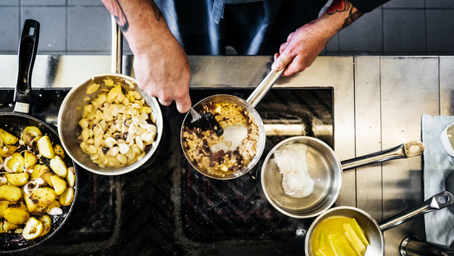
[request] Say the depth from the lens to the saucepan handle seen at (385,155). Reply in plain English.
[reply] About 68.4 cm from the camera.
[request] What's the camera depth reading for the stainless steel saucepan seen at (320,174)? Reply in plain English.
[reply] Roughly 74.2 cm from the viewpoint.
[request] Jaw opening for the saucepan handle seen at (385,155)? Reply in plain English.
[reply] My estimate is 1.9 cm.
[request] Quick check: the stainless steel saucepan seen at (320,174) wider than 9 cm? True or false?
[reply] True
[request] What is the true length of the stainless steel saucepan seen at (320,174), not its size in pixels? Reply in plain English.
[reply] I'd guess 32.8 cm.
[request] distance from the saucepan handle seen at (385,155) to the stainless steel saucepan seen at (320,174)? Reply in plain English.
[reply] Looks like 12.2 cm.
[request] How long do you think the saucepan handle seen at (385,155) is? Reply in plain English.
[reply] About 15.5 cm, I think.
